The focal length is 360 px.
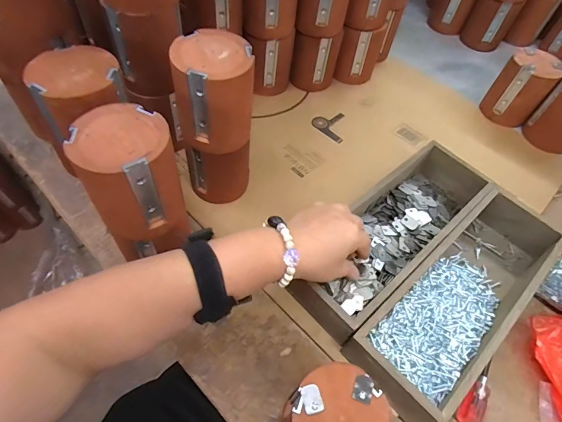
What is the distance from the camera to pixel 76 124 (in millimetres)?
285

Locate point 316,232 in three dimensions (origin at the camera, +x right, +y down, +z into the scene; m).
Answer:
(0.032, 0.019, 0.319)

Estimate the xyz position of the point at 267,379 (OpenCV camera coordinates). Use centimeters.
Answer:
(-1.4, 17.3, 36.8)

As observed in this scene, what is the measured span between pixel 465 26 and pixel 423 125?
0.290 meters

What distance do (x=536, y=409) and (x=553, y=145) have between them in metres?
0.411

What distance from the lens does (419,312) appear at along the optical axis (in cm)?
36.9

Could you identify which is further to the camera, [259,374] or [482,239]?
[482,239]

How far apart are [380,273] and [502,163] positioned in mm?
328

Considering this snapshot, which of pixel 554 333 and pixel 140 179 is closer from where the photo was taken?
pixel 140 179

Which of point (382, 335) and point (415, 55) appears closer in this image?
point (382, 335)

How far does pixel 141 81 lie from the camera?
15.92 inches

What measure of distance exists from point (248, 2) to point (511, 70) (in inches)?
16.20

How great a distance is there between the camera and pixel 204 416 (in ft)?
1.488

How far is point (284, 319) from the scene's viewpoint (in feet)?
1.341

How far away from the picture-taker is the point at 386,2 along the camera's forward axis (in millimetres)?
533

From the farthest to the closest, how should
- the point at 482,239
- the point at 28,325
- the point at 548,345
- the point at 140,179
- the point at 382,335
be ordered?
the point at 482,239
the point at 548,345
the point at 382,335
the point at 140,179
the point at 28,325

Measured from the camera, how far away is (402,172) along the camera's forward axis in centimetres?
47.2

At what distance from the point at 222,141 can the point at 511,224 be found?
0.373 m

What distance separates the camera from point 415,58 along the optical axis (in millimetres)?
694

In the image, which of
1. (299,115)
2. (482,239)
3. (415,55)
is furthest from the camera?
(415,55)

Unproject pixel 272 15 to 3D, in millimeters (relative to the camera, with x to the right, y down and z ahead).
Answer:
(-12, -266, 484)

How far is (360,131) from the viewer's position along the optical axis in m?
0.573

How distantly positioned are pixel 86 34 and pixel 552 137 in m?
0.701
